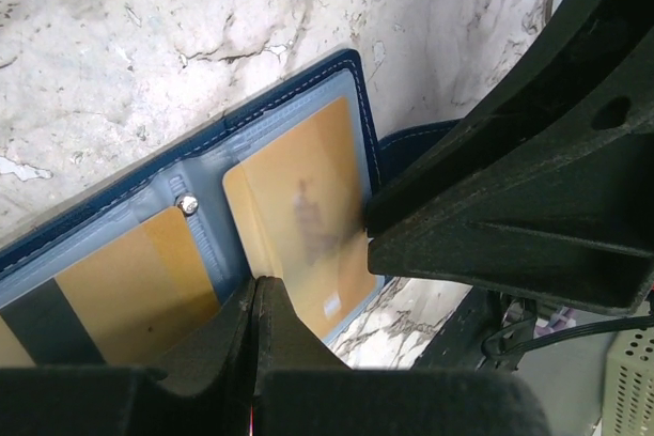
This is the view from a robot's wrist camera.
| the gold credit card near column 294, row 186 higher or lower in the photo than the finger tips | Higher. |
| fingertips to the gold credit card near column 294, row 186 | 3.4 cm. |
